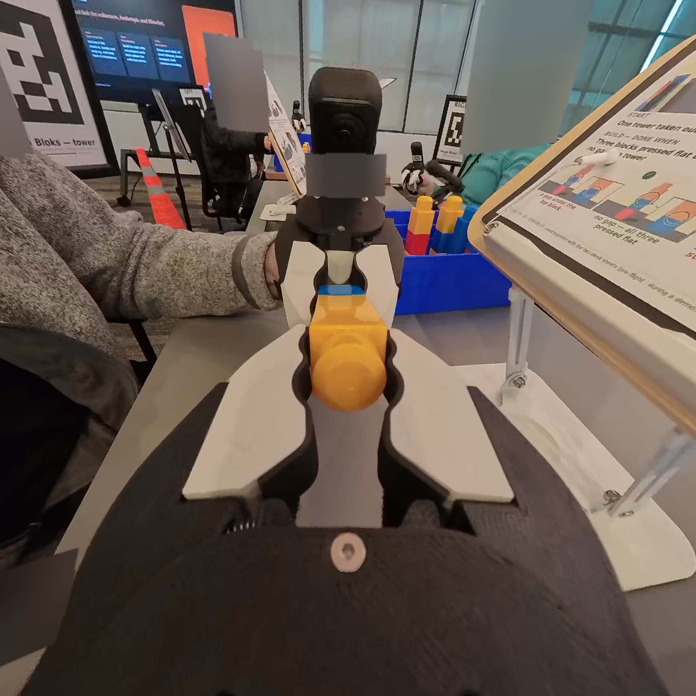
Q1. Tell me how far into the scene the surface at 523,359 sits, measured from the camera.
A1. Around 310mm.

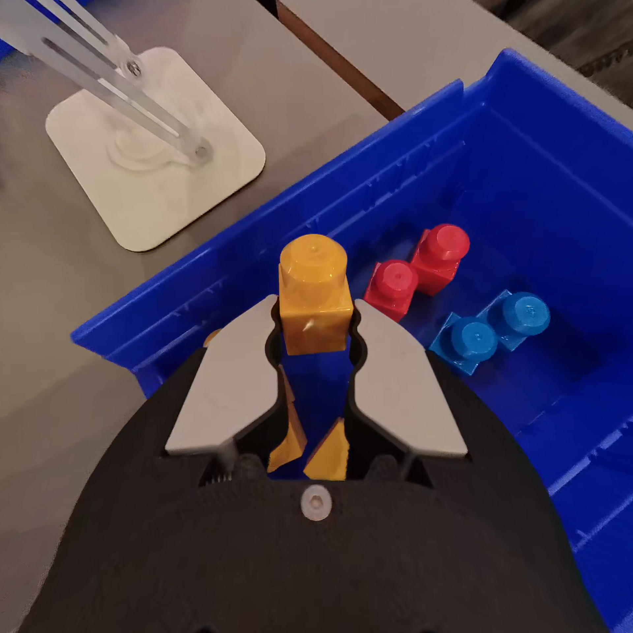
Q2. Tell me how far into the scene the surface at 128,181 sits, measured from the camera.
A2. Around 268mm.

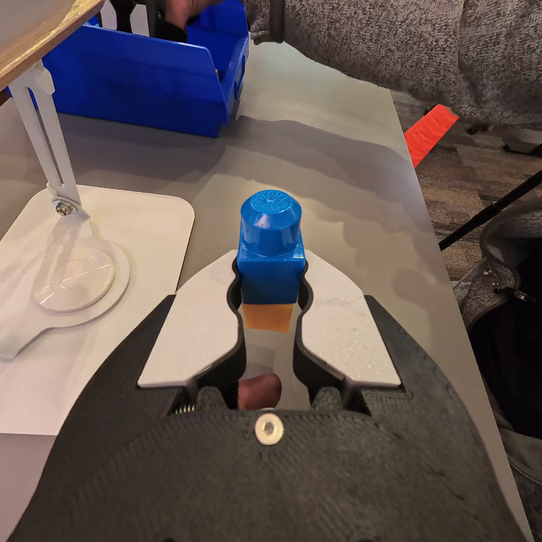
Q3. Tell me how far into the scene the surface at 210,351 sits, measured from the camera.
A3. Around 70mm.

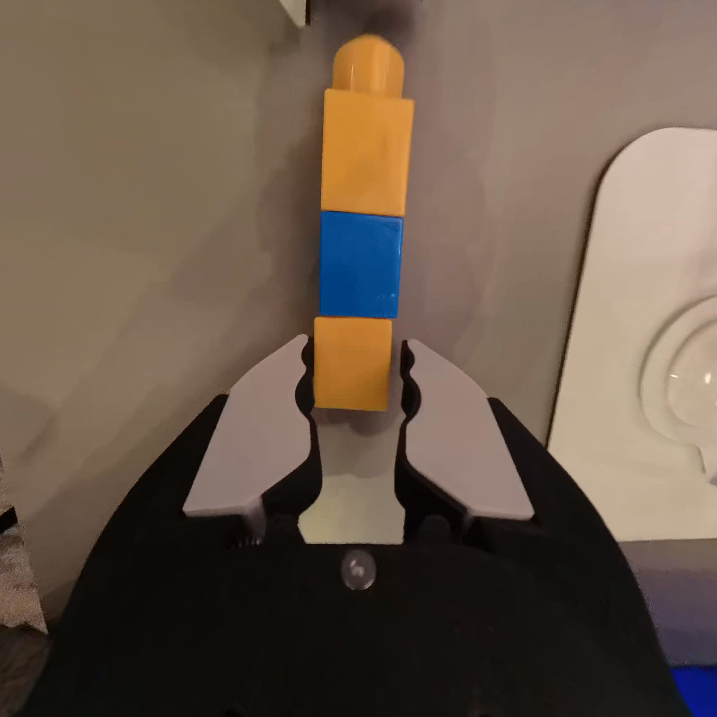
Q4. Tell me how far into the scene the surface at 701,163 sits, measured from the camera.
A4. Around 141mm.

